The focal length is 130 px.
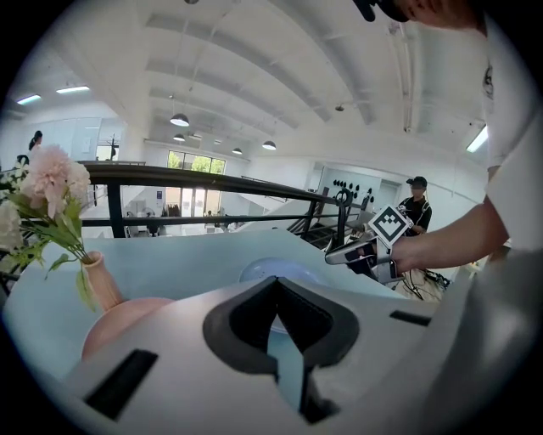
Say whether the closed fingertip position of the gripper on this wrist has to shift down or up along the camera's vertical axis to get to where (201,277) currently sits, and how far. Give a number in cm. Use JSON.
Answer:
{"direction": "down", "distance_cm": 12.1}

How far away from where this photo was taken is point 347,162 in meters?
3.785

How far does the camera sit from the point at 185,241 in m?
0.448

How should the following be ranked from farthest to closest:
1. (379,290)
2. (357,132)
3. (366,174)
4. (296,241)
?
(366,174) > (357,132) > (296,241) > (379,290)

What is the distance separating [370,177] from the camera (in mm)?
4656

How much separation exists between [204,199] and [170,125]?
3993 mm

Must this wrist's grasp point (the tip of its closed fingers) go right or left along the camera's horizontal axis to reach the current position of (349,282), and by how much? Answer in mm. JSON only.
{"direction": "right", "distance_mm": 284}

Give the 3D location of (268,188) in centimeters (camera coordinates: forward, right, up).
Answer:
(79.8, -3.6, 17.4)

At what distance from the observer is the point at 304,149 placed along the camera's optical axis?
15.566ft

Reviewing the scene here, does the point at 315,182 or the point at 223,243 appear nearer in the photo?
the point at 223,243

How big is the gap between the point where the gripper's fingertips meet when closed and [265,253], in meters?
0.426

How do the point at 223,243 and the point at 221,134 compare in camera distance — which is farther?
the point at 221,134

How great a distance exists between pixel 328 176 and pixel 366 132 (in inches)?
106.51

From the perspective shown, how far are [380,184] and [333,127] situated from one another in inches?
120.93

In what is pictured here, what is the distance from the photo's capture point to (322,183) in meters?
5.648

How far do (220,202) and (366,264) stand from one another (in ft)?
23.691

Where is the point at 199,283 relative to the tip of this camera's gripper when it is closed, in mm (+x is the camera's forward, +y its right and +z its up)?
(182, -207, -128)

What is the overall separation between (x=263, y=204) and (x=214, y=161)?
3668mm

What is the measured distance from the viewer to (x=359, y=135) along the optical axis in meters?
3.384

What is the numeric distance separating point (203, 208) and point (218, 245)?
6.963 m

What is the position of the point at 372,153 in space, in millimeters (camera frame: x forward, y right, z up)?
(3225, 3077, 1963)

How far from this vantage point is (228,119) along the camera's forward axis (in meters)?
4.505

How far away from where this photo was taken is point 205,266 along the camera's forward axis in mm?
359

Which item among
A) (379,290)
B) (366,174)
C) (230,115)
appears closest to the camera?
(379,290)

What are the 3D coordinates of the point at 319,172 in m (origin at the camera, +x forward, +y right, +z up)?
(5.492, 2.057, 1.987)

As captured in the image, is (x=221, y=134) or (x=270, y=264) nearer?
(x=270, y=264)

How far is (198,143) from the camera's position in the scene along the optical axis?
213.33 inches
